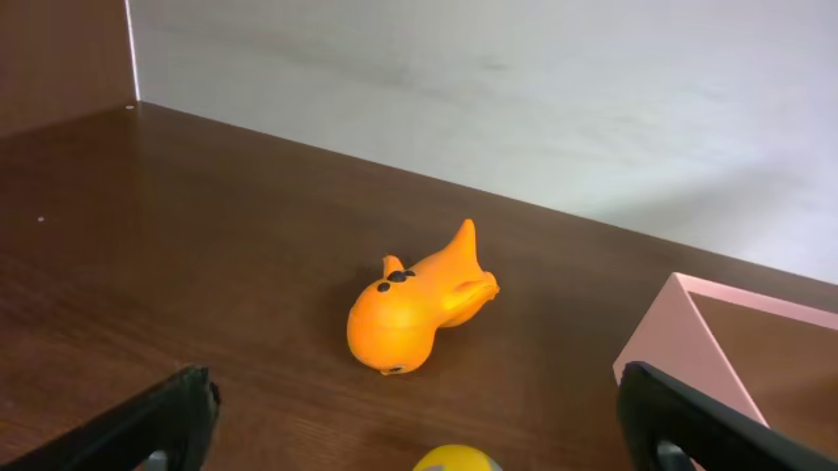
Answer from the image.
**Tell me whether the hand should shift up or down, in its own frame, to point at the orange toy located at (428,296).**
down

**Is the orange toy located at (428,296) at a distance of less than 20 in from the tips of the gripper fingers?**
yep

